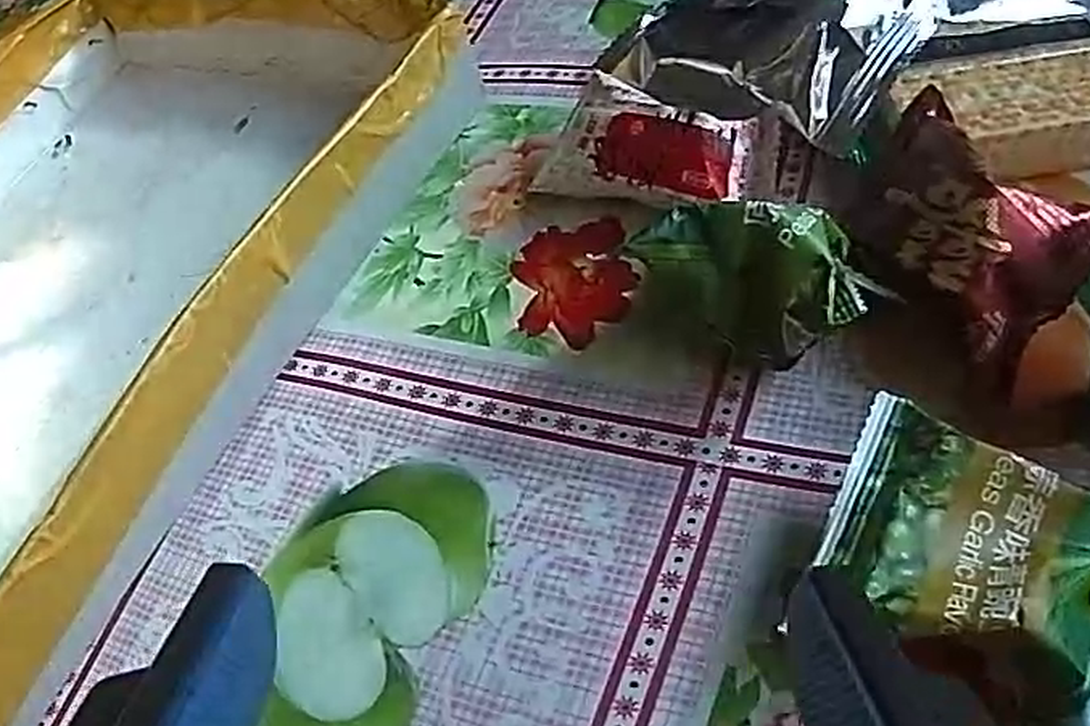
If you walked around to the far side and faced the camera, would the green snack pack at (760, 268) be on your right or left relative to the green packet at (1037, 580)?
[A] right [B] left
[A] right

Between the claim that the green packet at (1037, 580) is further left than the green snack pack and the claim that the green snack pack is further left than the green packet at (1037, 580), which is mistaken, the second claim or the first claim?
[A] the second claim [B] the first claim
[B] the first claim

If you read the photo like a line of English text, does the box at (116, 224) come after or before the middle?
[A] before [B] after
[A] before

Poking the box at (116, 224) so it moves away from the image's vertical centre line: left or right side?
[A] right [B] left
[A] right

